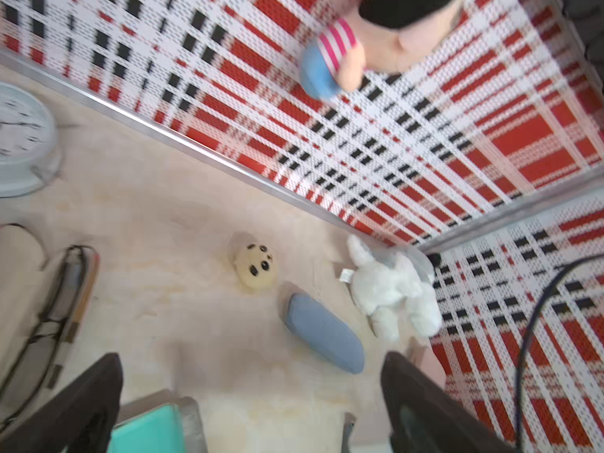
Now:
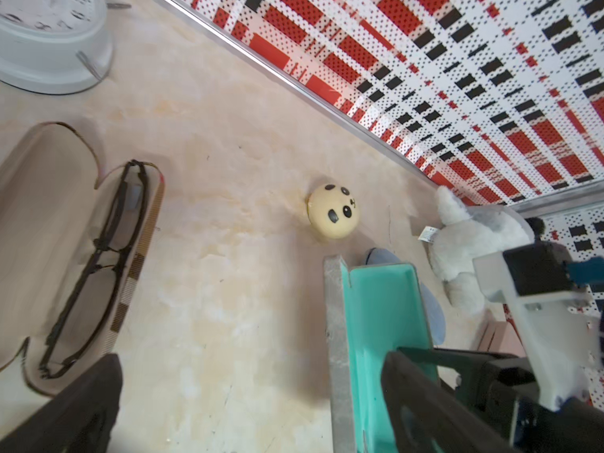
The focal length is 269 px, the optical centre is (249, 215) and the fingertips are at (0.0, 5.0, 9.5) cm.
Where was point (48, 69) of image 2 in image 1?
[5, 180]
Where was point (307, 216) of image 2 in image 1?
[235, 273]
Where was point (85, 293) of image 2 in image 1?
[26, 360]
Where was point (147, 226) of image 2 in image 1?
[83, 298]
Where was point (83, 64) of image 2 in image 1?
[35, 174]
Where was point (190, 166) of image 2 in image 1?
[127, 242]
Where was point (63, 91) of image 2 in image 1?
[17, 193]
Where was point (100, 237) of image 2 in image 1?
[43, 311]
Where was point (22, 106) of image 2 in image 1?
out of view
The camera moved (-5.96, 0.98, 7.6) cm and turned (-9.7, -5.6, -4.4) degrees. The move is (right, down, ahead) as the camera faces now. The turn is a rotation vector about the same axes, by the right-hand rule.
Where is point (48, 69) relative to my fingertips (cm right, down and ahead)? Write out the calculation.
In image 1: (5, 180)
Lens distortion: small, but non-square pixels can throw off triangulation
Depth by eye ≈ 21.7 cm
Right of the camera ≈ -16.3 cm
Down from the camera ≈ -11.0 cm
Offset = (right, down, depth) - fingertips = (-16.3, -11.0, 21.7) - (0.0, 5.0, 9.5) = (-16.3, -16.0, 12.2) cm
Would the fingertips close on that exact spot? no
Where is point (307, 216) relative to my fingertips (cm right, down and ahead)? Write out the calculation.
In image 1: (235, 273)
Lens distortion: small
With the camera's turn undone = (235, 273) rotated by (9.7, 5.6, 4.4) degrees = (259, 226)
Parallax in x = 259 - 307 = -48 px
Pixels from centre = 259 - 249 = 10 px
Depth = (focal length · move right - pixels from centre · move ahead) / parallax = (269 · (-5.96) - 10 · 7.6) / (-48) = (-1603.24 - 76) / (-48) = -1679.24 / (-48) = 35.0 cm
Right of the camera = (x - centre x) · depth / focal length = (307 - 249) · 35.0 / 269 = 7.5 cm
Down from the camera = (y - centre y) · depth / focal length = (216 - 215) · 35.0 / 269 = 0.1 cm
Offset = (right, down, depth) - fingertips = (7.5, 0.1, 35.0) - (0.0, 5.0, 9.5) = (7.5, -4.9, 25.5) cm
Would the fingertips close on that exact spot? no
